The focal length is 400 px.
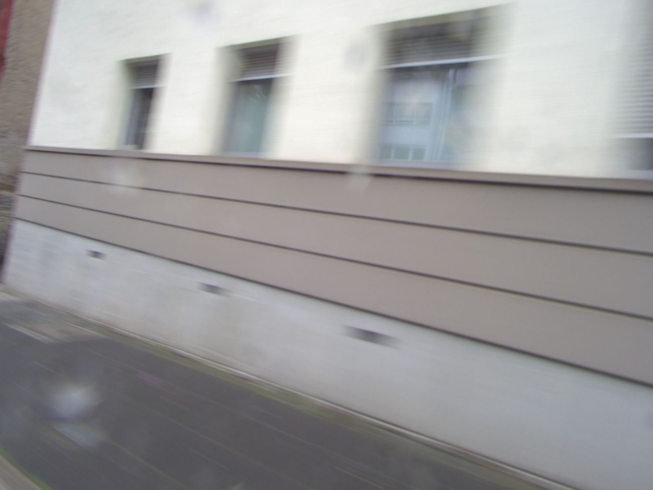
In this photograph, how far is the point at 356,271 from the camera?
3880mm

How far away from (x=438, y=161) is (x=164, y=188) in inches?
141

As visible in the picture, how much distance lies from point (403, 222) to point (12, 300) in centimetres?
667

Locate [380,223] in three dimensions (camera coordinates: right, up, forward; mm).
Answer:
(508, 195, 3813)

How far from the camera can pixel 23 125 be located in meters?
11.2

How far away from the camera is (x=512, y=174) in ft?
10.8

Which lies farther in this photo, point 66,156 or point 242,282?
point 66,156

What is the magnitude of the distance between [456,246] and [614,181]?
1.17 m

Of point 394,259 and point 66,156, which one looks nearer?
point 394,259

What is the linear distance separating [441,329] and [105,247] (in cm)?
504

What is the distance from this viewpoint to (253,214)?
4586 mm

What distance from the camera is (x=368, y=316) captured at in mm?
3803

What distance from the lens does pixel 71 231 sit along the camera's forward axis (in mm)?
6378

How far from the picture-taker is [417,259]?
11.8 ft

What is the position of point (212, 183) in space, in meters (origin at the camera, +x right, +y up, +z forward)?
(-1.41, 0.74, 4.97)

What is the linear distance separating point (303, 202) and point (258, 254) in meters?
0.76

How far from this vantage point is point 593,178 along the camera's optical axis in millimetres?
3078

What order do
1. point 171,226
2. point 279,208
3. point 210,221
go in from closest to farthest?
point 279,208 < point 210,221 < point 171,226

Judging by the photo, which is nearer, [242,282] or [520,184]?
[520,184]

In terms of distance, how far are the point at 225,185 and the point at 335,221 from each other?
1587 mm

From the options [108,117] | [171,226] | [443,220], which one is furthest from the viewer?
[108,117]

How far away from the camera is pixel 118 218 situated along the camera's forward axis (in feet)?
19.1

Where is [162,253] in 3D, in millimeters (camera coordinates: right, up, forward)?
(-2172, -109, 5259)
